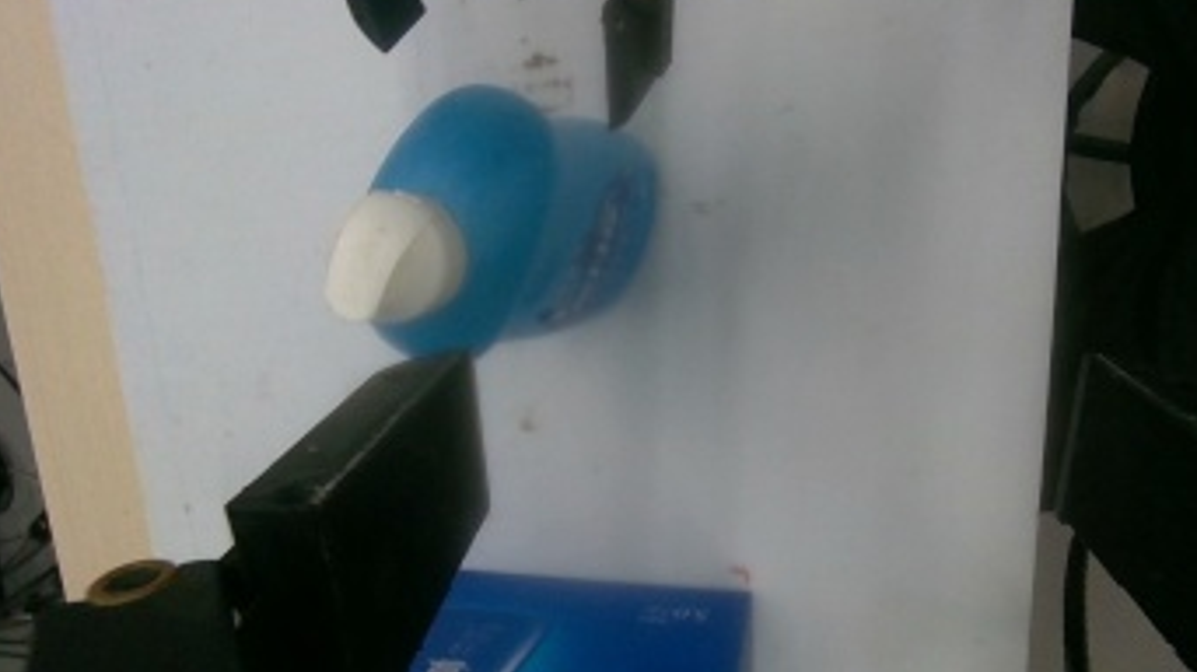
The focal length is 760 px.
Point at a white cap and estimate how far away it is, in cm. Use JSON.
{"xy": [393, 278], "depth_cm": 18.8}
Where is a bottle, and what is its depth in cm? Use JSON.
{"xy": [491, 236], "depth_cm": 20.9}
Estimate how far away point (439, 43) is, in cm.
36.6
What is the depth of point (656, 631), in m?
0.36
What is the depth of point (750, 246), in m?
0.36
